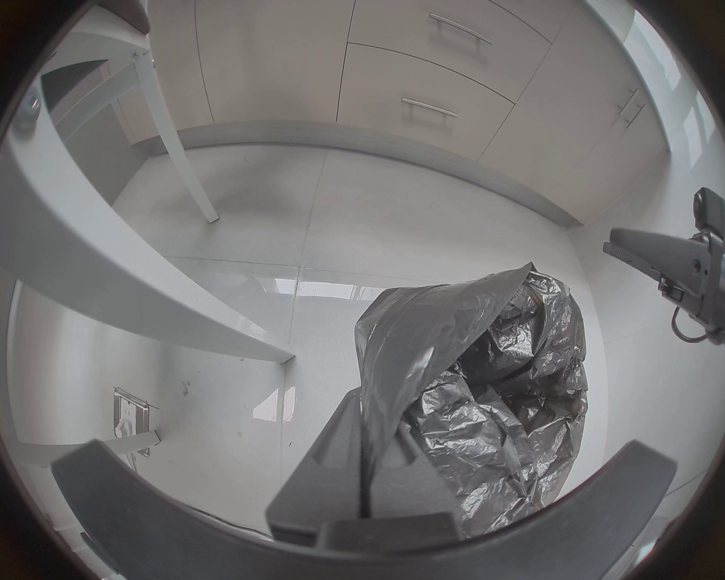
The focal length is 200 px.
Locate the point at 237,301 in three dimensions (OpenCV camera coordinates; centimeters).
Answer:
(-23.8, 1.8, 33.3)

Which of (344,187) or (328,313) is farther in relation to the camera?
(344,187)

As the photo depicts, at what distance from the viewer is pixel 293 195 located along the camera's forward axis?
454 millimetres

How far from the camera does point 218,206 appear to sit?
1.324 feet

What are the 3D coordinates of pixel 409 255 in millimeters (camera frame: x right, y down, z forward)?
(109, -84, 444)

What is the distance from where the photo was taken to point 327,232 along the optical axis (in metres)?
0.43

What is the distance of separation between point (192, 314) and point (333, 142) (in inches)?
27.08

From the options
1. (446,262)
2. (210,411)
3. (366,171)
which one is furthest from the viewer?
(366,171)

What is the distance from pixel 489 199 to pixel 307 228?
2.219 feet

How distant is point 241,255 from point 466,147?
2.240 feet

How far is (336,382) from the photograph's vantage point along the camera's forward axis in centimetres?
31.4

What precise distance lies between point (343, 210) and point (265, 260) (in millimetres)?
221

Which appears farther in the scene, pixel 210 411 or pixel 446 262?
pixel 446 262

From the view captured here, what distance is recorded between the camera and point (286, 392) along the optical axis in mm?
291

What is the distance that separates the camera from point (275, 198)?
441 mm

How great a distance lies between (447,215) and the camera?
20.83 inches

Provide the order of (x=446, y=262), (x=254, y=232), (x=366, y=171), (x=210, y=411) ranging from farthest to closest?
(x=366, y=171) → (x=446, y=262) → (x=254, y=232) → (x=210, y=411)

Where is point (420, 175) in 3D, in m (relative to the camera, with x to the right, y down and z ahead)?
(0.195, -0.392, 0.585)

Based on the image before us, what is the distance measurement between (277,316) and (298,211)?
0.842 ft

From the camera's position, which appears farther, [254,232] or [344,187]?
[344,187]

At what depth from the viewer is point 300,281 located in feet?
1.22

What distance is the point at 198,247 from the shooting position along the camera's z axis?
354 mm

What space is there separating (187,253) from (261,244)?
7.25 inches
